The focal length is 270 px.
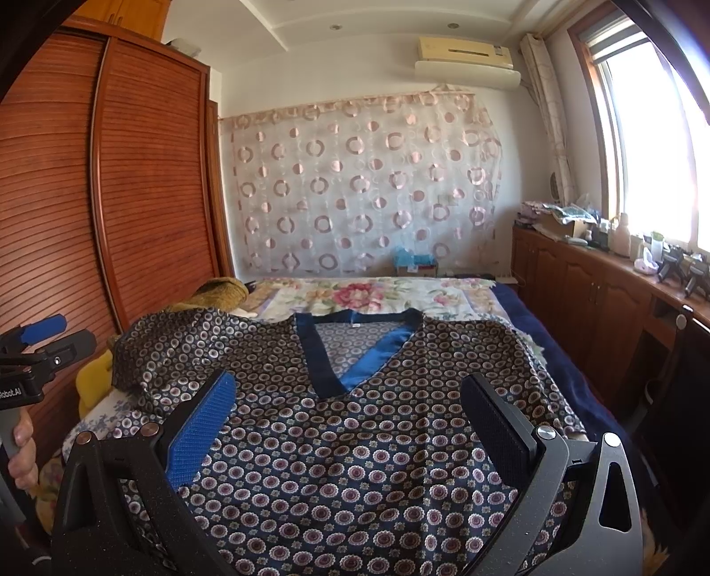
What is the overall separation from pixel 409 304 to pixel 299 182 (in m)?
1.41

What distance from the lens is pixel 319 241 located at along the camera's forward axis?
2.18m

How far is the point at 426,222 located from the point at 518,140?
110.3 cm

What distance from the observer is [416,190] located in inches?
76.26

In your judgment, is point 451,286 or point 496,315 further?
point 451,286

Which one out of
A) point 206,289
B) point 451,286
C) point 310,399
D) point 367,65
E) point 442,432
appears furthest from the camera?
point 367,65

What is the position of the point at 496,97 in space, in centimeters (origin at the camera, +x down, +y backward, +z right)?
(-158.6, -152.6, 119.6)

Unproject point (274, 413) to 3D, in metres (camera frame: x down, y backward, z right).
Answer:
(0.137, -0.283, -0.084)

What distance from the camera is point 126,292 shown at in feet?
2.46

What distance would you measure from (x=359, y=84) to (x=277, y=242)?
1495 millimetres

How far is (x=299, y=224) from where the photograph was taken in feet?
7.05

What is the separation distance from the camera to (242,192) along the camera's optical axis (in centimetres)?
210.7

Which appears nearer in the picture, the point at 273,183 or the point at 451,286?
the point at 451,286

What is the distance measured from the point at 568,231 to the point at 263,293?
1.78 m

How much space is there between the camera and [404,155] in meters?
1.85

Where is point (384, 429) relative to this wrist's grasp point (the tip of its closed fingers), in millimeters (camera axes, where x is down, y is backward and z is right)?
(103, -126, 36)

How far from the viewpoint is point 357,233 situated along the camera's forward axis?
83.36 inches

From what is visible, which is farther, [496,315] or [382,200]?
[382,200]

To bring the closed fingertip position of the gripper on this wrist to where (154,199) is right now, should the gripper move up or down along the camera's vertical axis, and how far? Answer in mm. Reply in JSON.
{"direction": "up", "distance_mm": 422}

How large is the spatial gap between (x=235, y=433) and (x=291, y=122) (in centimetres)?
224.2

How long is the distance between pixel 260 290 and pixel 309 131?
53.68 inches

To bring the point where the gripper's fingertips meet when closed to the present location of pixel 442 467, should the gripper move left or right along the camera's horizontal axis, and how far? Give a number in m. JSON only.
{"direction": "right", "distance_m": 0.082}

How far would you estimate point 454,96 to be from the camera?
1594mm

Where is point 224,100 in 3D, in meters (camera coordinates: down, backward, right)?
(-1.768, -1.840, -1.124)

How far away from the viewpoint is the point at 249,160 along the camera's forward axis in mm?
2001

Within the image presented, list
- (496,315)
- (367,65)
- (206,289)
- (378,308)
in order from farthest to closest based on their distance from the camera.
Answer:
(367,65) > (378,308) > (496,315) > (206,289)

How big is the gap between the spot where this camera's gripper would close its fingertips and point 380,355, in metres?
0.27
